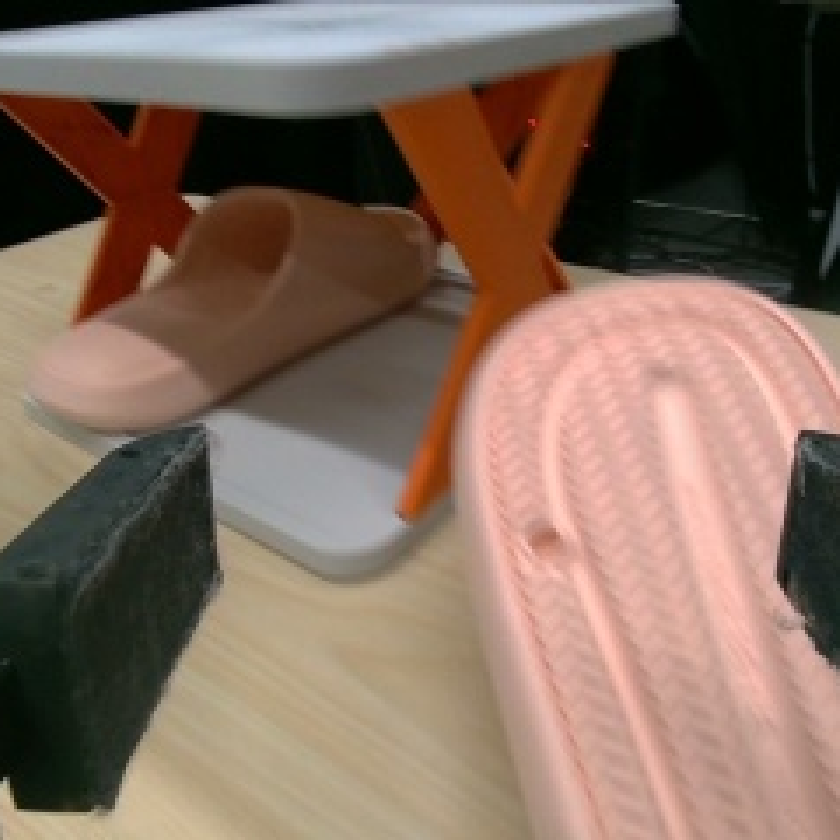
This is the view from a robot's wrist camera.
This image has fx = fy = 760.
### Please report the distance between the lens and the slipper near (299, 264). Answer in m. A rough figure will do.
Maybe 0.39 m.

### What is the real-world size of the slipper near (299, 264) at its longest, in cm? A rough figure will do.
I make the slipper near (299, 264) about 23 cm.

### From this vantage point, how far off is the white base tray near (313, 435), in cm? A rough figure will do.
34 cm.

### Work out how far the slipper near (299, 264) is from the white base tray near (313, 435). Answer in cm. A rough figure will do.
Approximately 10 cm.

